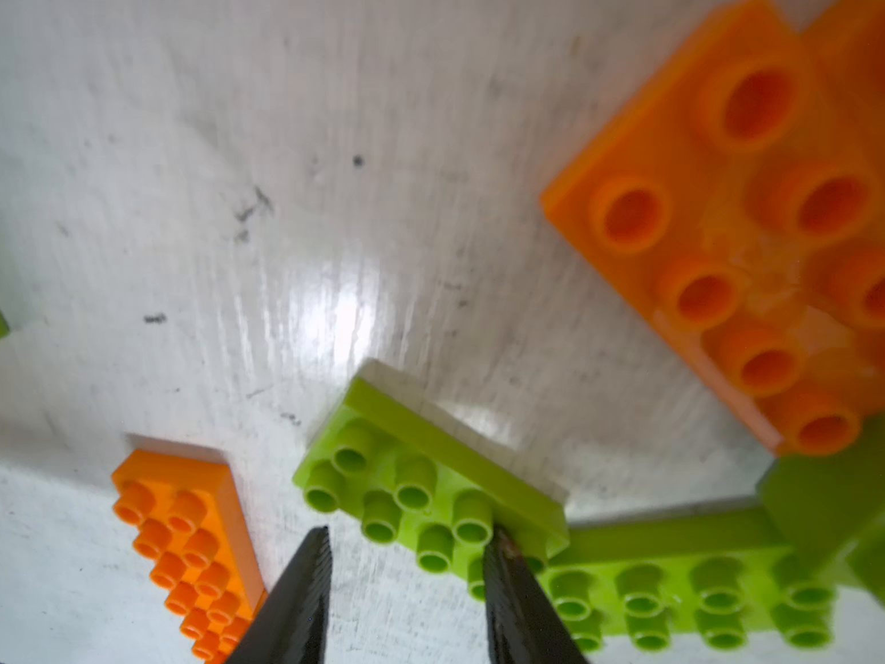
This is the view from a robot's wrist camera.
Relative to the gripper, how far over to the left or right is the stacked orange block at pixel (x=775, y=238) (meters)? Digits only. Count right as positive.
0.054
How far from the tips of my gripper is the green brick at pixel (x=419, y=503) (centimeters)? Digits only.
1.6
